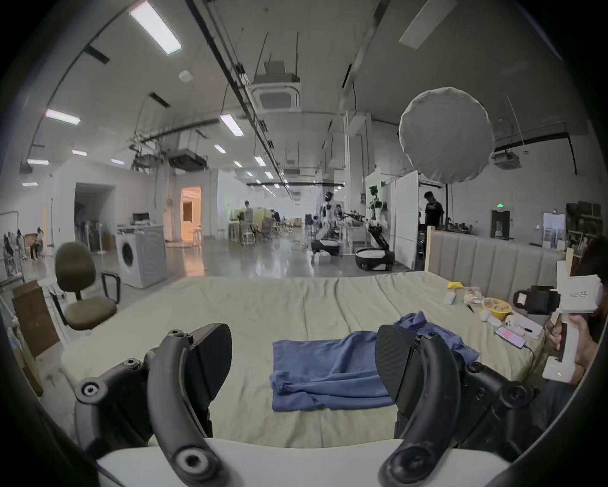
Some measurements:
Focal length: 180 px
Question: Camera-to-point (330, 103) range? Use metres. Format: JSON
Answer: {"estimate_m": 5.17}

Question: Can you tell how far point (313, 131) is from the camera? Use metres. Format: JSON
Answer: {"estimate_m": 7.09}

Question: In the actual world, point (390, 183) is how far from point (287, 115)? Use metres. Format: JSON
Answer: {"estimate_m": 5.08}

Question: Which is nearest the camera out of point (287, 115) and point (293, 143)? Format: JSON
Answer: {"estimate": "point (287, 115)"}

